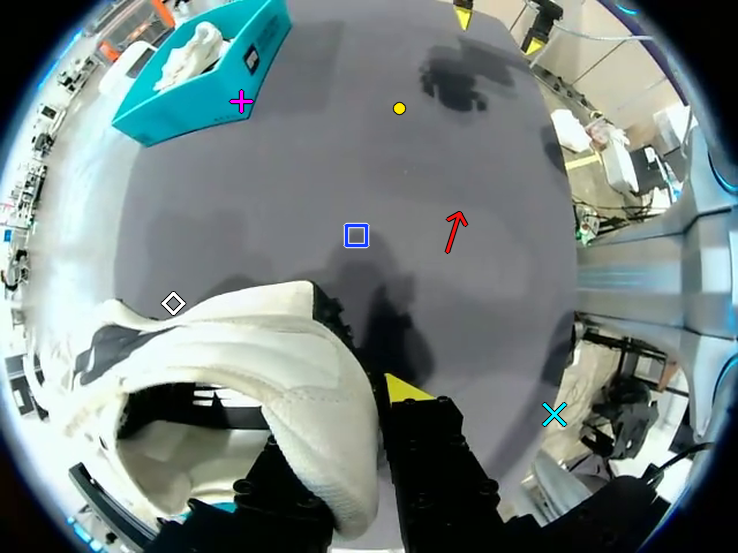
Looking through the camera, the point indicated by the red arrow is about 13 inches away.
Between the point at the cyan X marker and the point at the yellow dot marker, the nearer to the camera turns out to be the point at the yellow dot marker.
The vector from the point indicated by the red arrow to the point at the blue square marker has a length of 6 inches.
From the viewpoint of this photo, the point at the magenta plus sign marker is 11 inches away.
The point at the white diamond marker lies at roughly 13 inches from the camera.
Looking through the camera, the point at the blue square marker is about 13 inches away.
